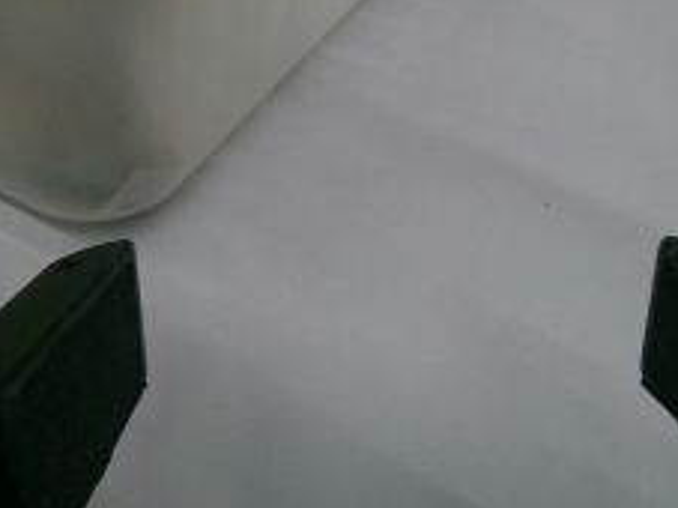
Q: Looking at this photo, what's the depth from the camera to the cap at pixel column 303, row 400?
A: The camera can't see the cap from here.
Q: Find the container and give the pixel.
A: column 76, row 34
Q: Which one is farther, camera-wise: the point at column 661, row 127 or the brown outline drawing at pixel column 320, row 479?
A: I can't answer that: there isn't a brown outline drawing in the photo.
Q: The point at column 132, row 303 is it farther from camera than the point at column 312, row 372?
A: No.
